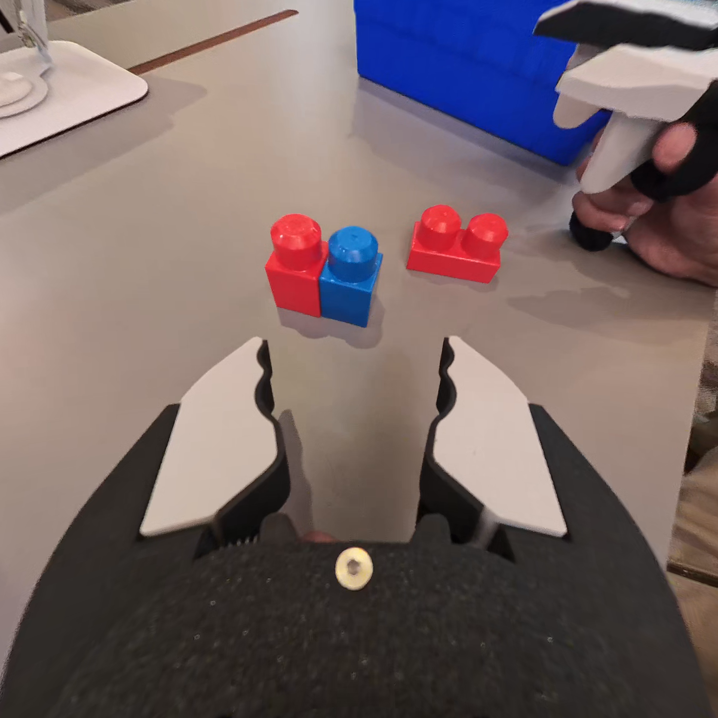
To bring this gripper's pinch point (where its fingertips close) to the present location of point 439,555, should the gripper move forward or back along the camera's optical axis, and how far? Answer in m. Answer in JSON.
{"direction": "back", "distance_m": 0.093}

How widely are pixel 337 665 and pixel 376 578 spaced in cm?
1.1

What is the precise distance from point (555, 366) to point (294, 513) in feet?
0.600

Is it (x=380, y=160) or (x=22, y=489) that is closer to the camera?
(x=22, y=489)

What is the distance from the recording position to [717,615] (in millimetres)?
194

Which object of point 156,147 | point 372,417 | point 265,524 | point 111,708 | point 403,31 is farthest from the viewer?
point 403,31

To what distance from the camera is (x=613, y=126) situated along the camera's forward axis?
14.8 cm

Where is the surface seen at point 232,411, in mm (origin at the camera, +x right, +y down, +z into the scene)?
(-36, 15, 85)

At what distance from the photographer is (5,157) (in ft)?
0.833

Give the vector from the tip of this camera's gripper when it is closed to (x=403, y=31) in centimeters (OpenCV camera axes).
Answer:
(4.5, -31.4, 15.5)

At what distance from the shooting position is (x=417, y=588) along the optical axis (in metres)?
0.047

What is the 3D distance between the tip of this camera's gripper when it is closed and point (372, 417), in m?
0.055

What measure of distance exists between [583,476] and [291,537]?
6.5cm

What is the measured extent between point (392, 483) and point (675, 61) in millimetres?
227

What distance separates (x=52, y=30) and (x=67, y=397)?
1.619 feet

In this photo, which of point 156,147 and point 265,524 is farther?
point 156,147

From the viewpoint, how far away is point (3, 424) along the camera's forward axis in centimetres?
16.0

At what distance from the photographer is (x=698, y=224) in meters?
0.193

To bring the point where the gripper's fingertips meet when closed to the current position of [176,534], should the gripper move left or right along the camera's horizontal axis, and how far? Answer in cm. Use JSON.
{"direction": "left", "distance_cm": 3.4}

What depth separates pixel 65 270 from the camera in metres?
0.207

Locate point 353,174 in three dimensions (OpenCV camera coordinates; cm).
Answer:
(-0.5, -16.8, 27.4)

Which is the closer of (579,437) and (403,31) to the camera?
(579,437)

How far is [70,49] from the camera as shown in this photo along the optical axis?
0.333m

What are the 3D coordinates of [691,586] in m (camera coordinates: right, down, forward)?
(0.228, 0.156, 0.207)

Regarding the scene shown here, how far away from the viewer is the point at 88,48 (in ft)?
1.133

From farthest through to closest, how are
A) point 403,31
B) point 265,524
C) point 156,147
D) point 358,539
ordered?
point 403,31 > point 156,147 > point 358,539 > point 265,524

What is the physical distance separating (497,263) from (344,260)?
11.8 centimetres
